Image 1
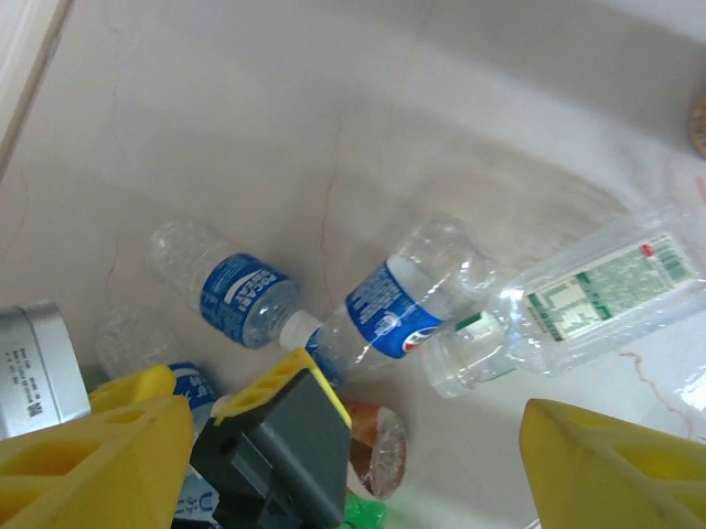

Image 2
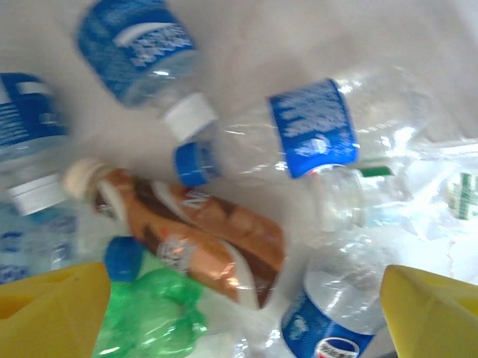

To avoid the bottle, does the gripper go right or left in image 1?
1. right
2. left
1. right
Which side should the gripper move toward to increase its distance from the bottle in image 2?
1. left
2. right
1. left
